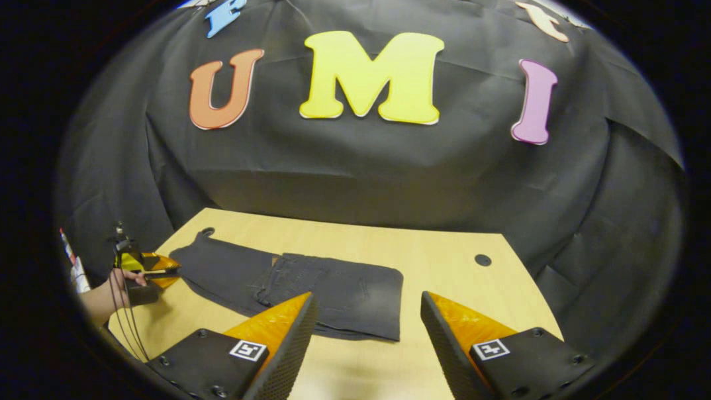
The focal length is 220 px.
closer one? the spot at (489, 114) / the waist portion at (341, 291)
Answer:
waist portion at (341, 291)
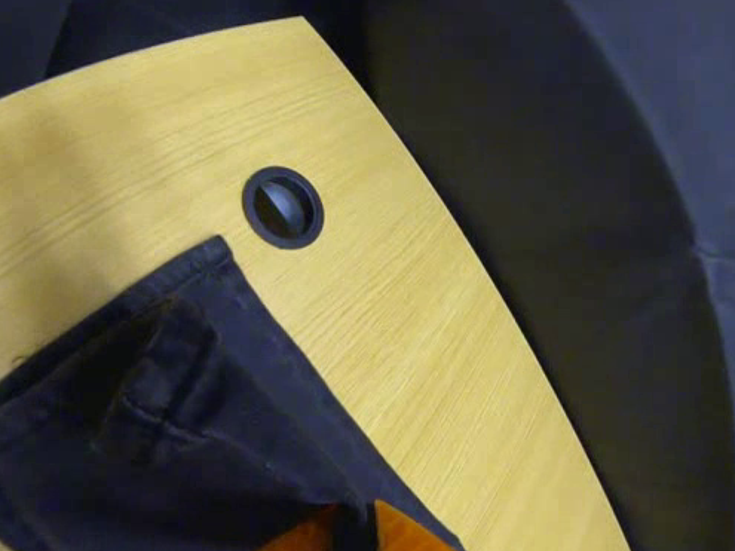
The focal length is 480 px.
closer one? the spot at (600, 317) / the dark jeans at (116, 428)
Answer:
dark jeans at (116, 428)
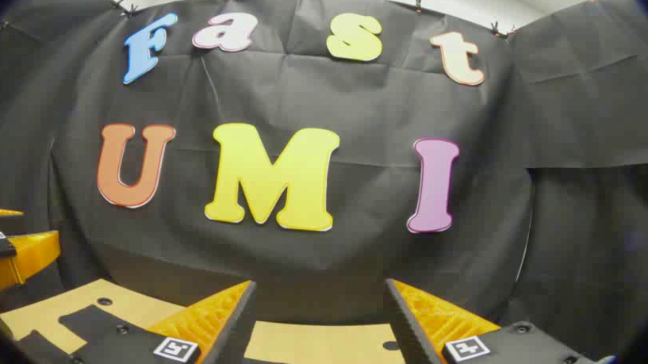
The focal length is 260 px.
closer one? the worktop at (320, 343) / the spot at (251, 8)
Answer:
worktop at (320, 343)
